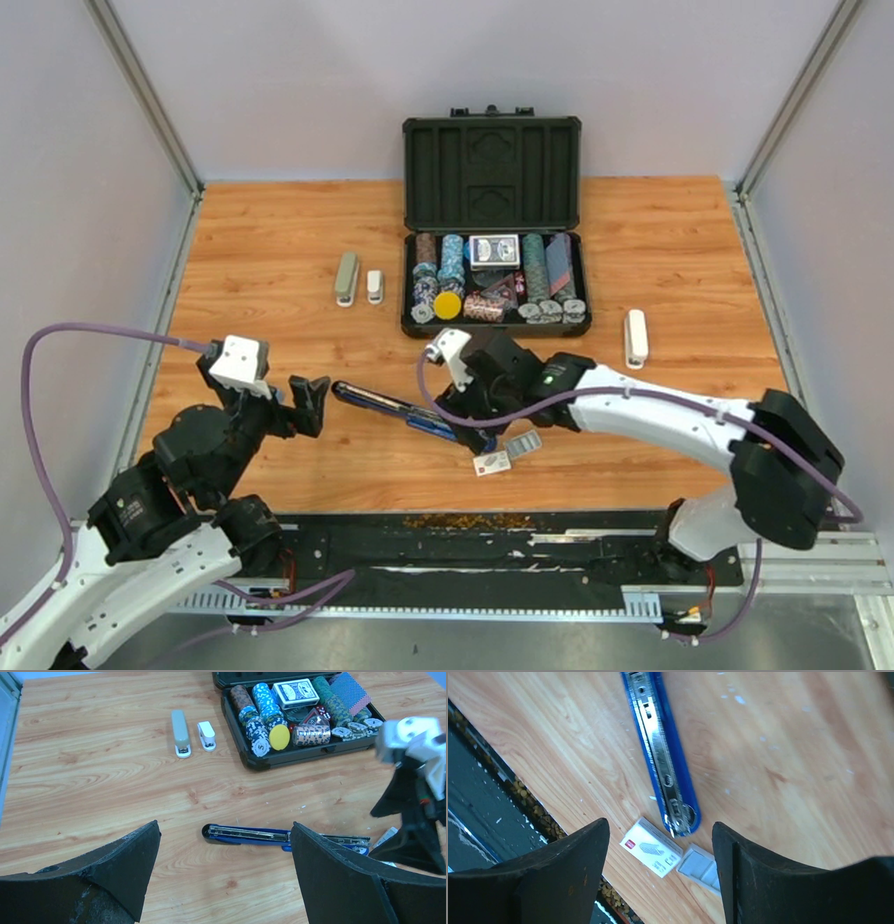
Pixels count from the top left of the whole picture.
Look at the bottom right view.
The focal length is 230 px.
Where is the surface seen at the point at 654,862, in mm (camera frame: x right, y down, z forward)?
(-14, 62, 216)

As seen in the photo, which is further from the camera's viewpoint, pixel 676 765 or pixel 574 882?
pixel 676 765

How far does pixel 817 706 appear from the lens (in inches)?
7.21

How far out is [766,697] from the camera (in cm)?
18.5

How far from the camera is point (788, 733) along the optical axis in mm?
191

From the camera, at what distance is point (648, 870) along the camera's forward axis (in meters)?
0.238

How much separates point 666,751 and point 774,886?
0.136 metres

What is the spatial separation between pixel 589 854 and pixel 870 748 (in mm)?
233

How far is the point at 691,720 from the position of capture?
0.194m

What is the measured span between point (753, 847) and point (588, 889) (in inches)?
3.19

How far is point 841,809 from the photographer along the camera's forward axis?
0.204m

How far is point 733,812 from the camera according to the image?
0.214m

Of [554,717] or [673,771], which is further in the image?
[554,717]

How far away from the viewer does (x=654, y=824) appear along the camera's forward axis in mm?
223

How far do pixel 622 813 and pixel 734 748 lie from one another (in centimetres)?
12.2

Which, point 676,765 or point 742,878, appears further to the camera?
point 676,765

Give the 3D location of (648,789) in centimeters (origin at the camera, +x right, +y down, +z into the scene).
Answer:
(-2.0, -0.7, 21.5)
